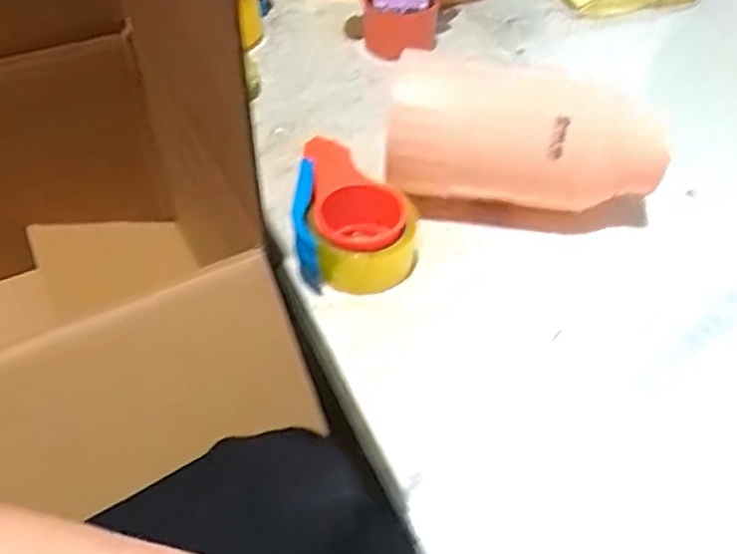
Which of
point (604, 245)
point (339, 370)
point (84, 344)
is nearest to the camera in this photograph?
point (84, 344)

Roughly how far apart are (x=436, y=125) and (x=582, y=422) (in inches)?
10.70

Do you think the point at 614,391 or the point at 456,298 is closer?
the point at 614,391

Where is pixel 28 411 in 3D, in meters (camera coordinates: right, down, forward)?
(-0.251, 0.099, 0.511)

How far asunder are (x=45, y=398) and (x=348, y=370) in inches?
9.01

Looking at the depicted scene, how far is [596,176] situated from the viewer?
59.2 centimetres

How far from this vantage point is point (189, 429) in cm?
57.2

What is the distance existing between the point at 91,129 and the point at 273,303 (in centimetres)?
50.0

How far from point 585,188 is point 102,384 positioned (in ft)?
1.402

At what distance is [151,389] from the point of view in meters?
0.551

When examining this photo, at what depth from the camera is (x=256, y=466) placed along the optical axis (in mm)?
458

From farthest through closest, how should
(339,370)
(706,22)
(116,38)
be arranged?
(706,22) > (116,38) > (339,370)

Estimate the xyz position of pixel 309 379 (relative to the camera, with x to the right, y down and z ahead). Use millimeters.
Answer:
(-52, 89, 604)

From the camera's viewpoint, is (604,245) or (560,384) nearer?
(560,384)

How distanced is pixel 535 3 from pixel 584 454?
2.345 ft

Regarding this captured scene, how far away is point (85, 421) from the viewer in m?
0.533

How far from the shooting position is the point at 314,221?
590 millimetres

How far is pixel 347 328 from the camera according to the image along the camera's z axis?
1.921 ft

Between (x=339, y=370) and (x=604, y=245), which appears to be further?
(x=604, y=245)

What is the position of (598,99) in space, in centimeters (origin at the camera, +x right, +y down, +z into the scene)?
(19.1, -14.8, 57.7)

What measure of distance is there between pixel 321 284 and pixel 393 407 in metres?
0.128

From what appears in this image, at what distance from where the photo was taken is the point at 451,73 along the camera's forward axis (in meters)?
0.633

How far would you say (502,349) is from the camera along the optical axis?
0.564 meters
